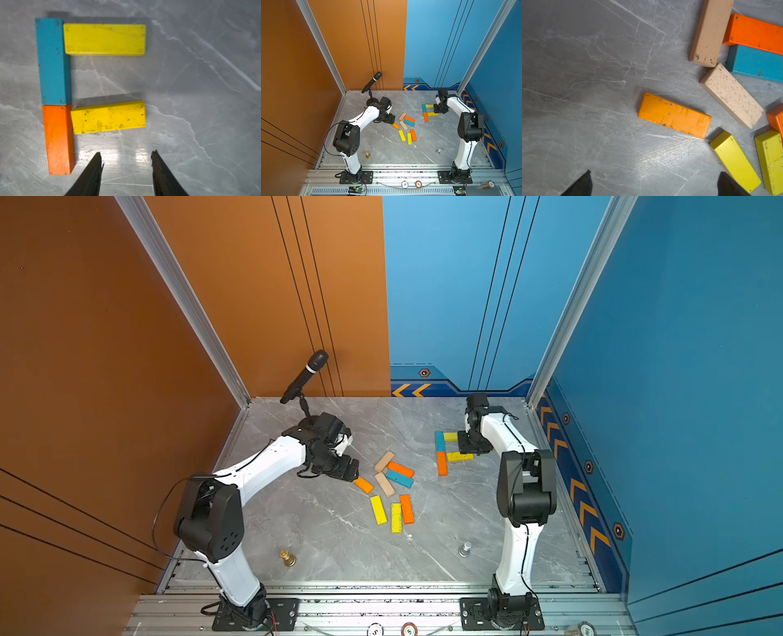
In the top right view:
object length the orange-yellow block at pixel (674,115)	8.6 centimeters
true width of the orange-yellow block at pixel (674,115)	2.7 centimeters
